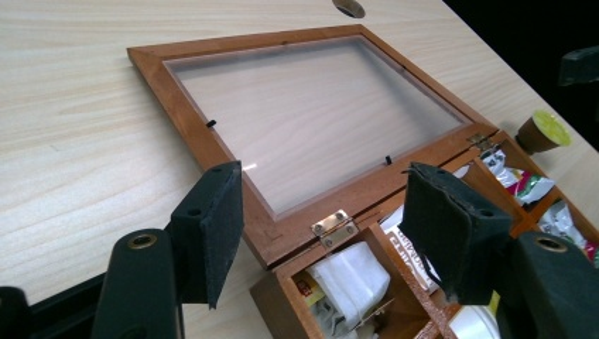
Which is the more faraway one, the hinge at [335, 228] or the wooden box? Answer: The wooden box.
